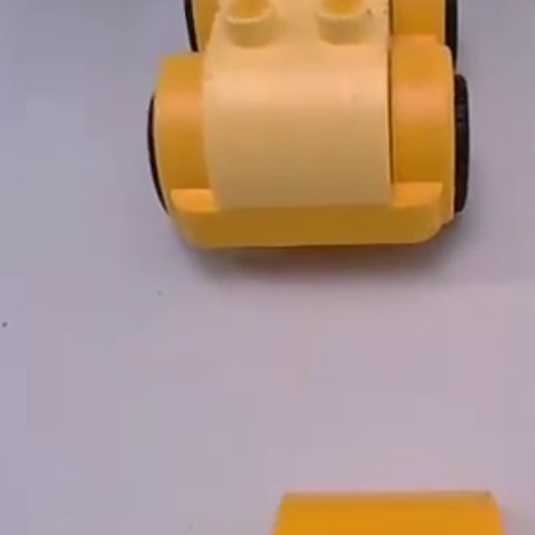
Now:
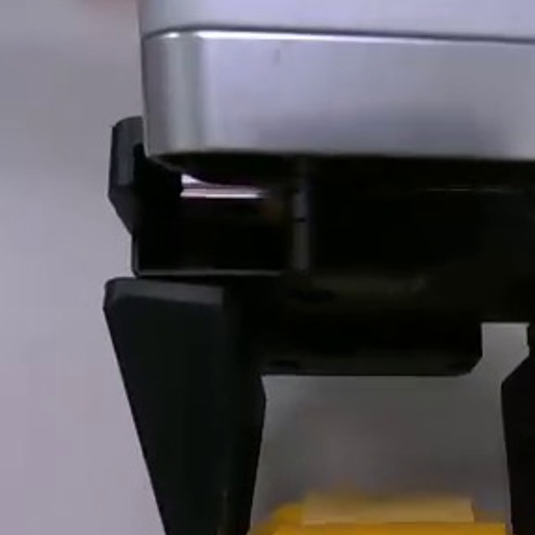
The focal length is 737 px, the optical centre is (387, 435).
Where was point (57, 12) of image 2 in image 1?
out of view
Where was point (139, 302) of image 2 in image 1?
moved
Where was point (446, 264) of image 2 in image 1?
out of view
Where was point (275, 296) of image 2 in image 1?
out of view
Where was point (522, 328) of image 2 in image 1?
out of view
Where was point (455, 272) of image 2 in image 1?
out of view
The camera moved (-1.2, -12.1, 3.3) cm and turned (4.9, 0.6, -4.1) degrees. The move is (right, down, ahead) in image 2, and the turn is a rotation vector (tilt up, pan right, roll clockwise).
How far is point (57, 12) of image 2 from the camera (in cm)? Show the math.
Match in image 1: out of view, so can't triangulate
Estimated depth ≈ 32.4 cm
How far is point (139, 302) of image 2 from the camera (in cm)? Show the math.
Match in image 1: it moved, so can't triangulate
Estimated depth ≈ 11.4 cm
